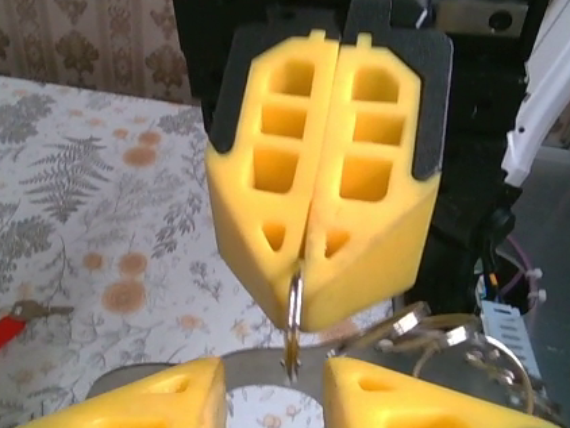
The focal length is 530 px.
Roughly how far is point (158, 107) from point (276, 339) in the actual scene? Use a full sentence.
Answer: The real-world distance between point (158, 107) and point (276, 339) is approximately 40.5 cm.
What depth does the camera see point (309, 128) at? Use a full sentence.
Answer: Point (309, 128) has a depth from the camera of 11.3 cm.
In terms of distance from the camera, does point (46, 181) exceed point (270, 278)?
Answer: yes
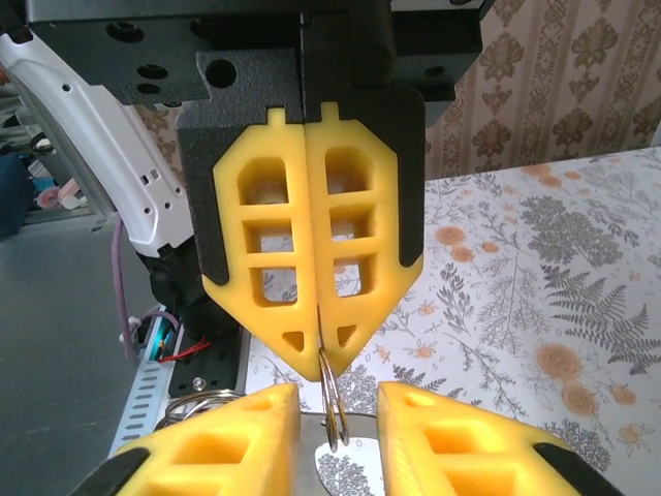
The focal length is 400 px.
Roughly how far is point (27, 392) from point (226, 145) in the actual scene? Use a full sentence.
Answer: The real-world distance between point (27, 392) and point (226, 145) is approximately 53.5 cm.
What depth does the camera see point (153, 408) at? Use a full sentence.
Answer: Point (153, 408) has a depth from the camera of 42.2 cm.
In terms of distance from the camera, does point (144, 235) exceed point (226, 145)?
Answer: yes
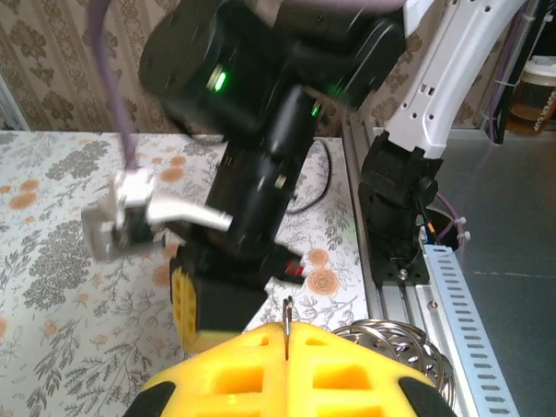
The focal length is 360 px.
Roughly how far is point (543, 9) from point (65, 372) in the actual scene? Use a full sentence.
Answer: The real-world distance between point (543, 9) and point (65, 372) is approximately 84.4 cm.
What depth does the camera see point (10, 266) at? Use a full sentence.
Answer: Point (10, 266) has a depth from the camera of 48.1 cm.
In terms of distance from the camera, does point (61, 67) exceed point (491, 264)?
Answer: yes
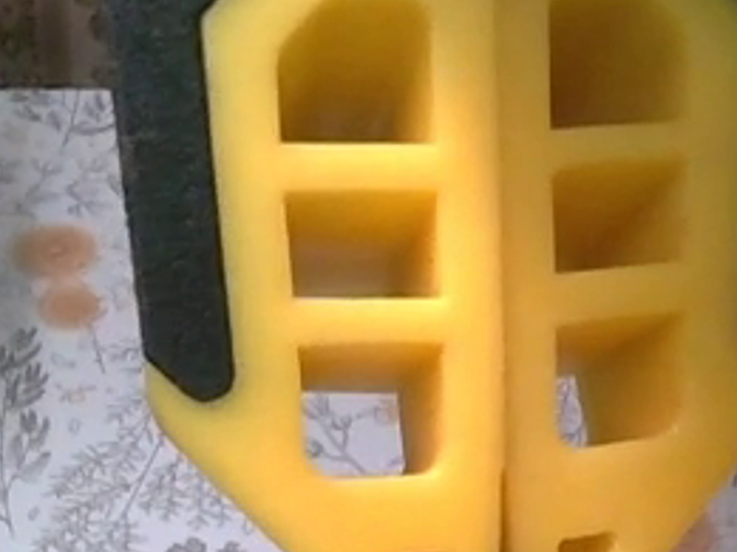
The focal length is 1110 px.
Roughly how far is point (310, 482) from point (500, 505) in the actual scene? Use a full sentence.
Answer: The real-world distance between point (310, 482) and point (500, 505) is approximately 1.5 cm.
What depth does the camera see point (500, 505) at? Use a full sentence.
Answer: Point (500, 505) has a depth from the camera of 8.4 cm.
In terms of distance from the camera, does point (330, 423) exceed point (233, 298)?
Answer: yes
